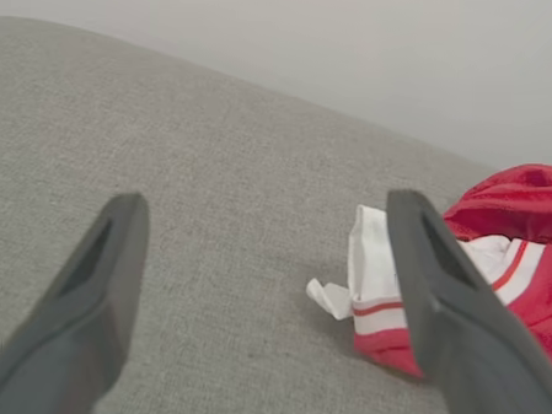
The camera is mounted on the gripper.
Between the point at x=89, y=326 and the point at x=4, y=192, the one closer to the camera is the point at x=89, y=326.
Measured in 3D, the distance from the point at x=4, y=192 to the point at x=123, y=234 is 25.1 centimeters.
The segment joining the point at x=258, y=35 and the point at x=343, y=397 has a length of 48.3 centimeters.
From the viewpoint of this photo, the point at x=258, y=35 is 66.8 centimeters away.
